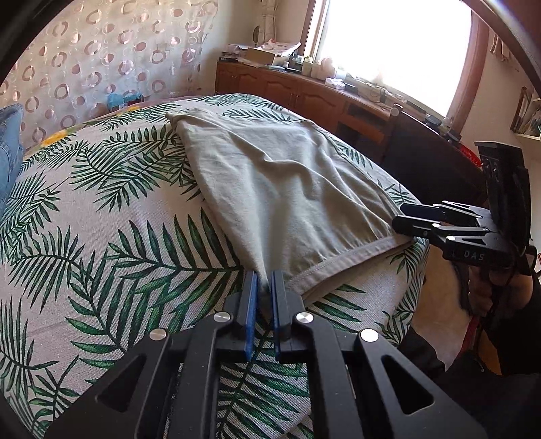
measured depth of pixel x=239, y=361 - 66 millimeters
pixel x=299, y=60/pixel x=375, y=263 closer to camera - pixel x=375, y=263
greater camera distance (pixel x=339, y=126, pixel x=184, y=387) - pixel x=339, y=126
pixel x=424, y=252 depth value - 187 millimeters
Euclidean pixel x=382, y=258–pixel x=239, y=361 - 151 millimeters
pixel x=382, y=258 range from camera - 163 millimeters
